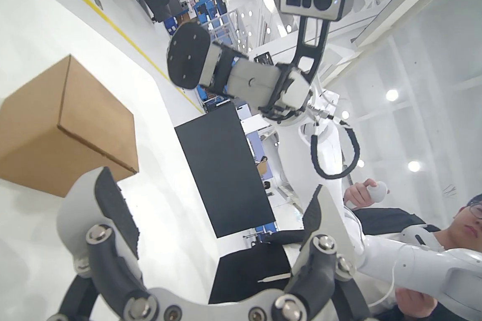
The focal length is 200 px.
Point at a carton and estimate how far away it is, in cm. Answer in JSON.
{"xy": [61, 125], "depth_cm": 12.3}
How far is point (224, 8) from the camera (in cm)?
563.6
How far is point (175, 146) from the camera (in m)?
0.59
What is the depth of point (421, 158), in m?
4.14
